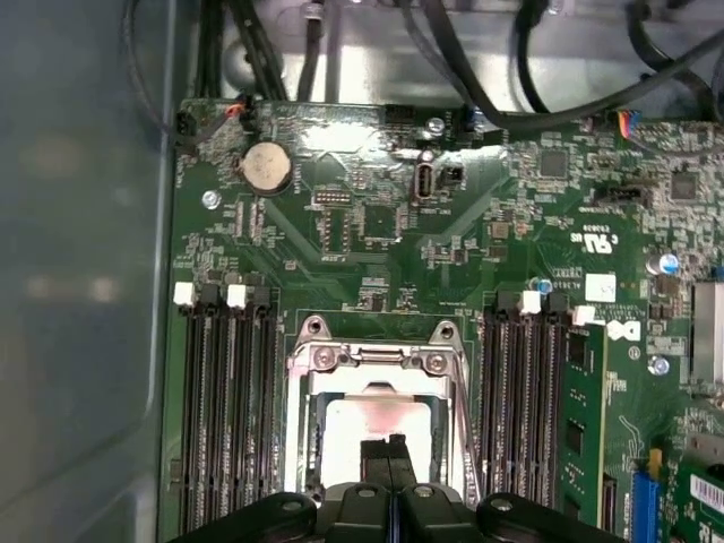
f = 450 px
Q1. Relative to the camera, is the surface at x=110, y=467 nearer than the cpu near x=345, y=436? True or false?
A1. True.

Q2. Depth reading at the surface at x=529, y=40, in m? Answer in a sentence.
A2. In camera coordinates, the surface at x=529, y=40 has a depth of 0.21 m.

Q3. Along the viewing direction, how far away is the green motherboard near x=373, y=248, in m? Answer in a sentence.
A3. The photo places the green motherboard near x=373, y=248 at a depth of 0.19 m.

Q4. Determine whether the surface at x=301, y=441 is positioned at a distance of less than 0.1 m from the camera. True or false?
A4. False.

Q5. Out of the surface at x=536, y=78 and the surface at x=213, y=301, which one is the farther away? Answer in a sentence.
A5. Looking at the surface at x=536, y=78 and the surface at x=213, y=301, the one further back is the surface at x=536, y=78.

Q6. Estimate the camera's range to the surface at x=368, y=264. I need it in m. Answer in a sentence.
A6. From the viewpoint of this photo, the surface at x=368, y=264 is 0.19 m away.

